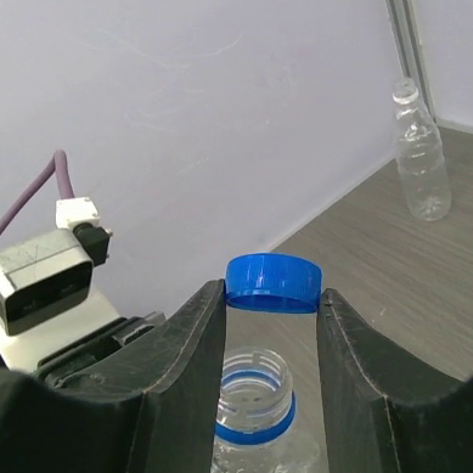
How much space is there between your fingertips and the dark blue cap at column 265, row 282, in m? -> Approximately 0.016 m
